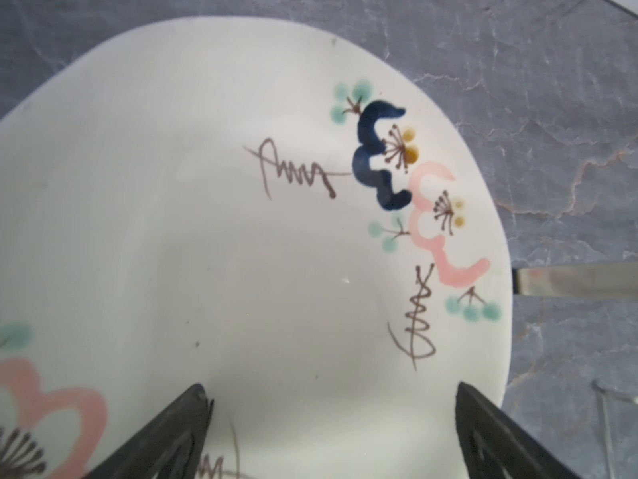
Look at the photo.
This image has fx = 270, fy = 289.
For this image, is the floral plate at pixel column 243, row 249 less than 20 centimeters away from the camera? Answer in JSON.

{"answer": true}

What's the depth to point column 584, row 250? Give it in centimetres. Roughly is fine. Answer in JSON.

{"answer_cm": 16}

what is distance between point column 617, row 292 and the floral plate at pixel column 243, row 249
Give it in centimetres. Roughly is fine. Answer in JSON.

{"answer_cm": 13}

